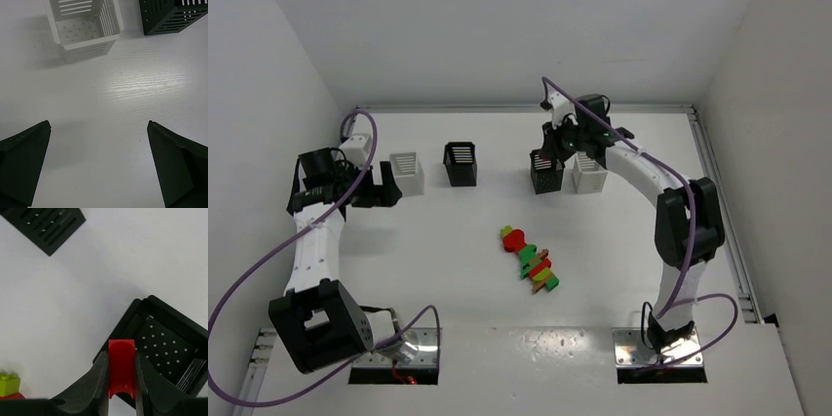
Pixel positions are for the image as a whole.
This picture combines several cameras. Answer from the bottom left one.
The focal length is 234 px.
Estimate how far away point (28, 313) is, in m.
0.326
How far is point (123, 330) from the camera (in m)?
0.200
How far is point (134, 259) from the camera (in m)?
0.314
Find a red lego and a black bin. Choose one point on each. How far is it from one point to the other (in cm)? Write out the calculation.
Red lego: at (123, 371), depth ≈ 13.8 cm
Black bin: at (169, 347), depth ≈ 29.2 cm
Gap in the image plane ≈ 5.6 cm
Depth gap = 29.2 − 13.8 = 15.4 cm
Total distance = √(gap in the image plane² + depth gap²) = √(5.6² + 15.4²) = 16.4 cm
